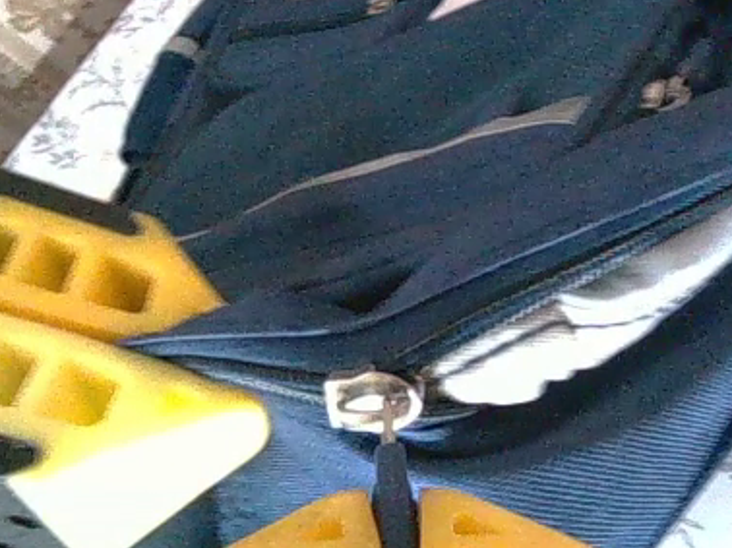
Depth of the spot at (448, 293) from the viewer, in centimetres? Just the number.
11.5
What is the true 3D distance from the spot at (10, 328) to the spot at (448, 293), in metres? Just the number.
0.069
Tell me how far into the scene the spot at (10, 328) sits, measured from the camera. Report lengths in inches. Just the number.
4.8
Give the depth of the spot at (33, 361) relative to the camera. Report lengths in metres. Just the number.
0.123
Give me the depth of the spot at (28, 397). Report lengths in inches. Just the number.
4.6
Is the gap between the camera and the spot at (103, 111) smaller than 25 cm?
no
